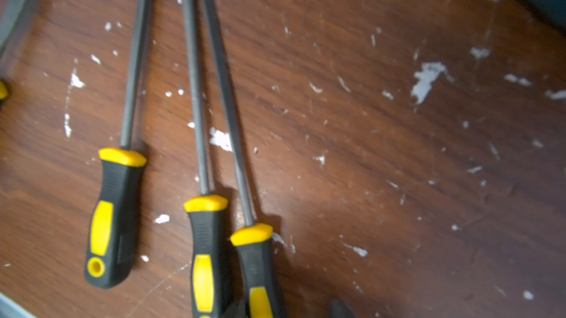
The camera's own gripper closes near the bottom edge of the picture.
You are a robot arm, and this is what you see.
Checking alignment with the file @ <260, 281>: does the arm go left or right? Should be left.
